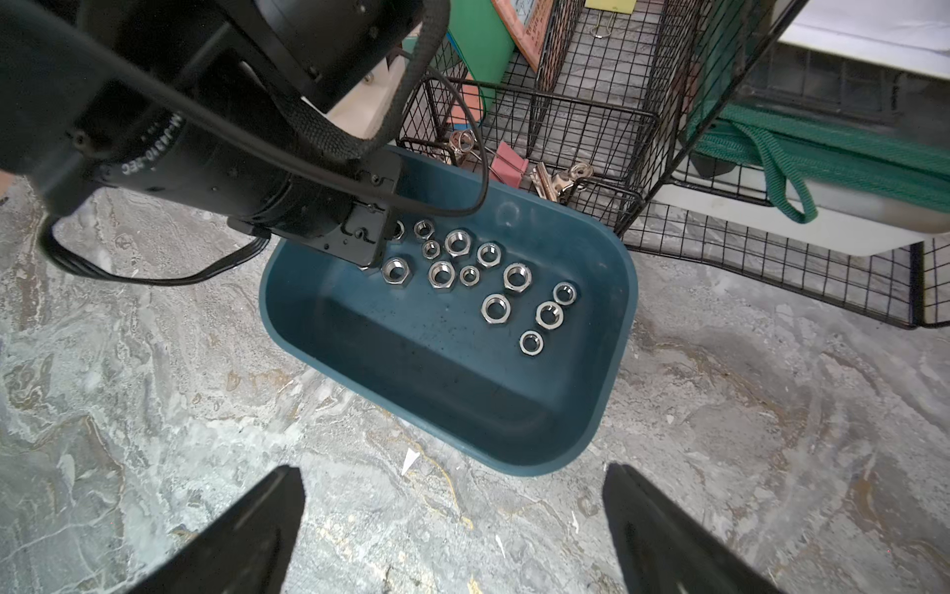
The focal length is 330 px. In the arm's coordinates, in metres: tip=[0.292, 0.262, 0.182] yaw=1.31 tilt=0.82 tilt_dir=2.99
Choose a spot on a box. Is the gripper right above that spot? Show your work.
Box: at (463, 406)
Where the gripper would land: (478, 453)
Error right in the picture: about -0.016 m
Error up in the picture: about 0.026 m
Picture right, in the arm's axes = (cos(yaw), sin(yaw)) = (cos(1.31), sin(1.31)) = (0.258, 0.966)
Picture up, in the arm's axes = (-sin(yaw), cos(yaw)) = (-0.966, 0.258)
Move = error right * picture right + error up * picture up = -0.016 * (0.258, 0.966) + 0.026 * (-0.966, 0.258) = (-0.029, -0.009) m
Target = tip + move = (0.292, 0.262) + (-0.029, -0.009) = (0.263, 0.253) m
Length of the move = sqrt((-0.029)^2 + (-0.009)^2) = 0.030 m
Lined up (within 0.02 m)? 0.030 >= 0.02, so no
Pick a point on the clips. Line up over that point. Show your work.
Clips: at (508, 161)
Where the gripper would land: (478, 453)
Error right in the picture: about 0.028 m
Error up in the picture: about 0.222 m
Picture right, in the arm's axes = (cos(yaw), sin(yaw)) = (cos(1.31), sin(1.31)) = (0.258, 0.966)
Picture up, in the arm's axes = (-sin(yaw), cos(yaw)) = (-0.966, 0.258)
Move = error right * picture right + error up * picture up = 0.028 * (0.258, 0.966) + 0.222 * (-0.966, 0.258) = (-0.207, 0.084) m
Target = tip + move = (0.292, 0.262) + (-0.207, 0.084) = (0.085, 0.346) m
Length of the move = sqrt((-0.207)^2 + 0.084^2) = 0.223 m
Lined up to begin with (within 0.02 m)? 0.223 >= 0.02, so no
